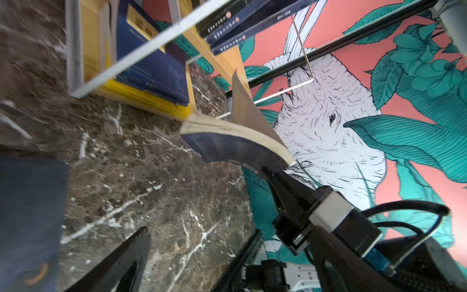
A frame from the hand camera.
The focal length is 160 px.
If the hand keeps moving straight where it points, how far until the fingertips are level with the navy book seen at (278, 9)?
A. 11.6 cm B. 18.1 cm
B.
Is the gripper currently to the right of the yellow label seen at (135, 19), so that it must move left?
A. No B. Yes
B.
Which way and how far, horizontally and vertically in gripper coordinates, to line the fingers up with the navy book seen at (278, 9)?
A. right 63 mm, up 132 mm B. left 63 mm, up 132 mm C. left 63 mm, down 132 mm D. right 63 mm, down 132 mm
A.
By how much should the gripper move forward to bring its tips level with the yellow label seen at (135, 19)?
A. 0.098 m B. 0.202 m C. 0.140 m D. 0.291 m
D.
